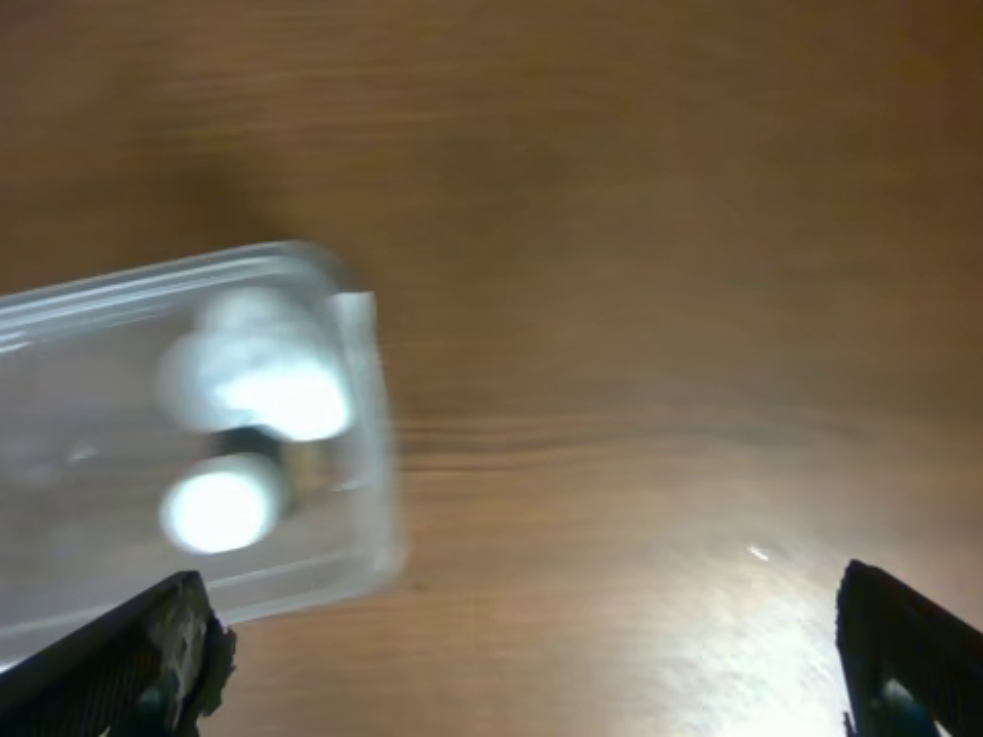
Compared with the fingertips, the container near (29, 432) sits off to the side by twenty-four centimetres left.
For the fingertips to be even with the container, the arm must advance twenty-two centimetres.
